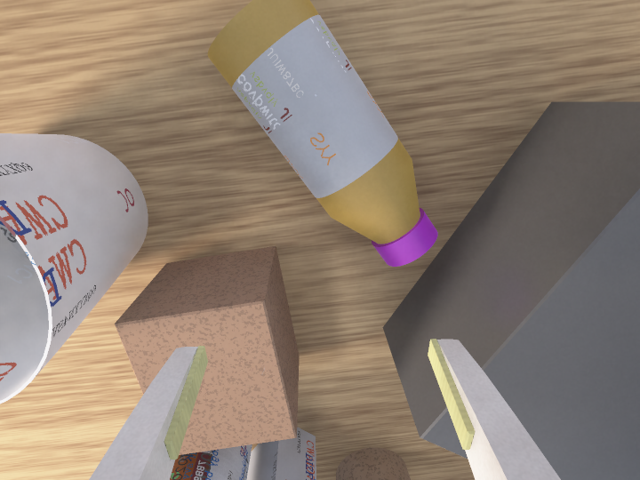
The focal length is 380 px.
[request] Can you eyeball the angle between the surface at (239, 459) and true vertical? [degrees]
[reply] 0°
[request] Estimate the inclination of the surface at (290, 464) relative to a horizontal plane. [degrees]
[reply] 90°
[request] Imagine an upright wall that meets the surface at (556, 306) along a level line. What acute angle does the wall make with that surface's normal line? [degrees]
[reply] 0°
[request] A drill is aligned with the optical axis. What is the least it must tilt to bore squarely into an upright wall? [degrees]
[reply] 70°
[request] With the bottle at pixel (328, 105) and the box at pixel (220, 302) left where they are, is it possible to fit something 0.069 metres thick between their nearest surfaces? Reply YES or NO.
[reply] NO
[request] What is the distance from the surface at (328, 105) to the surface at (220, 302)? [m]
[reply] 0.091 metres
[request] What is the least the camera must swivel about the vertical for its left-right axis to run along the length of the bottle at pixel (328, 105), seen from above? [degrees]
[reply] 54°
